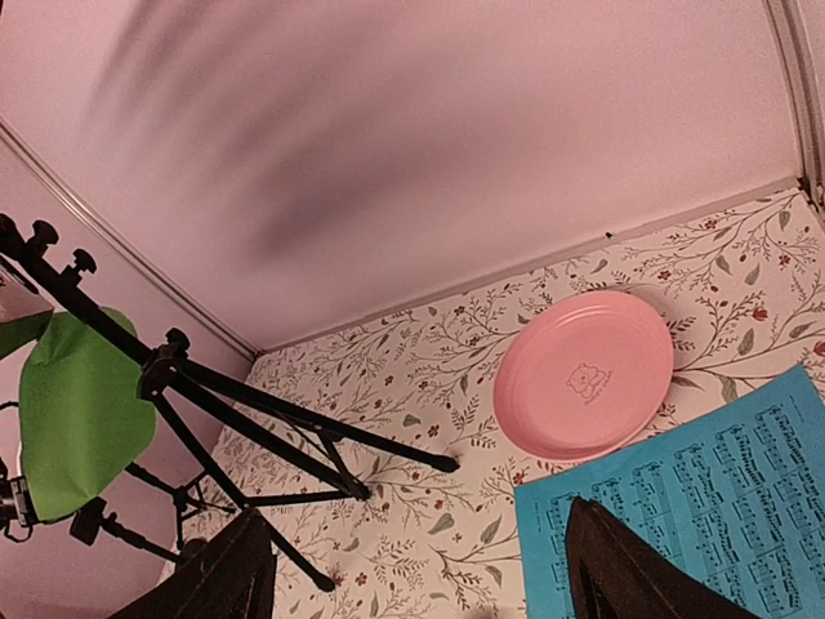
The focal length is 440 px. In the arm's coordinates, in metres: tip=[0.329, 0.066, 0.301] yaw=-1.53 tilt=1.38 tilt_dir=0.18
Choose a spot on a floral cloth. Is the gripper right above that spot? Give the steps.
Floral cloth: pixel (735, 280)
Going straight down, the gripper lands at: (649, 617)
Error right in the image ≈ 0.202 m
Error up in the image ≈ 0.263 m
Image right, in the arm's axes = (cos(yaw), sin(yaw)) = (cos(-1.53), sin(-1.53)) = (0.041, -0.999)
Image up, in the arm's axes = (-sin(yaw), cos(yaw)) = (0.999, 0.041)
Move = error right × image right + error up × image up = 0.202 × (0.041, -0.999) + 0.263 × (0.999, 0.041) = (0.271, -0.191) m
Goal = tip + move = (0.329, 0.066) + (0.271, -0.191) = (0.600, -0.125) m
Distance to move = √(0.271² + (-0.191)²) = 0.332 m
Lined up (within 0.02 m)? 0.332 ≥ 0.02, so no
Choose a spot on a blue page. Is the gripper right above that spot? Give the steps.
Blue page: pixel (719, 493)
Going straight down, the gripper lands at: (649, 617)
Error right in the image ≈ 0.084 m
Error up in the image ≈ 0.075 m
Image right, in the arm's axes = (cos(yaw), sin(yaw)) = (cos(-1.53), sin(-1.53)) = (0.041, -0.999)
Image up, in the arm's axes = (-sin(yaw), cos(yaw)) = (0.999, 0.041)
Move = error right × image right + error up × image up = 0.084 × (0.041, -0.999) + 0.075 × (0.999, 0.041) = (0.078, -0.081) m
Goal = tip + move = (0.329, 0.066) + (0.078, -0.081) = (0.407, -0.015) m
Distance to move = √(0.078² + (-0.081)²) = 0.112 m
Lined up (within 0.02 m)? 0.112 ≥ 0.02, so no
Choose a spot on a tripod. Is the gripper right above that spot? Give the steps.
Tripod: pixel (168, 368)
Going straight down, the gripper lands at: (649, 617)
Error right in the image ≈ -0.271 m
Error up in the image ≈ 0.201 m
Image right, in the arm's axes = (cos(yaw), sin(yaw)) = (cos(-1.53), sin(-1.53)) = (0.041, -0.999)
Image up, in the arm's axes = (-sin(yaw), cos(yaw)) = (0.999, 0.041)
Move = error right × image right + error up × image up = -0.271 × (0.041, -0.999) + 0.201 × (0.999, 0.041) = (0.190, 0.279) m
Goal = tip + move = (0.329, 0.066) + (0.190, 0.279) = (0.519, 0.345) m
Distance to move = √(0.190² + 0.279²) = 0.338 m
Lined up (within 0.02 m)? 0.338 ≥ 0.02, so no
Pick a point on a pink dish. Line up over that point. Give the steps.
Pink dish: pixel (583, 379)
Going straight down, the gripper lands at: (649, 617)
Error right in the image ≈ 0.006 m, ignoring height (the point only appears left of the landing spot because of the viewpoint)
Error up in the image ≈ 0.244 m
Image right, in the arm's axes = (cos(yaw), sin(yaw)) = (cos(-1.53), sin(-1.53)) = (0.041, -0.999)
Image up, in the arm's axes = (-sin(yaw), cos(yaw)) = (0.999, 0.041)
Move = error right × image right + error up × image up = 0.006 × (0.041, -0.999) + 0.244 × (0.999, 0.041) = (0.244, 0.004) m
Goal = tip + move = (0.329, 0.066) + (0.244, 0.004) = (0.573, 0.070) m
Distance to move = √(0.244² + 0.004²) = 0.244 m
Lined up already (within 0.02 m)? 0.244 ≥ 0.02, so no
